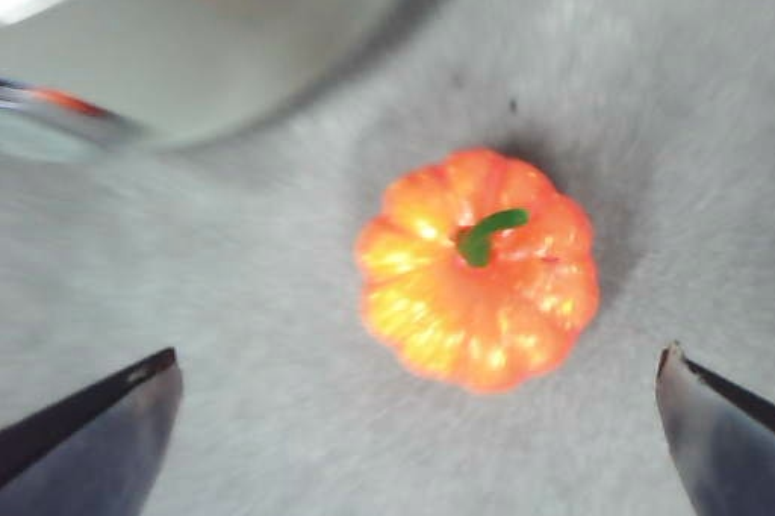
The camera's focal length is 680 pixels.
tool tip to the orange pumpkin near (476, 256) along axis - 7.8 centimeters
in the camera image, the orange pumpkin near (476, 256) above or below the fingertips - Above
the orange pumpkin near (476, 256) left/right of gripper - Right
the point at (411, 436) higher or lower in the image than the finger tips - Lower
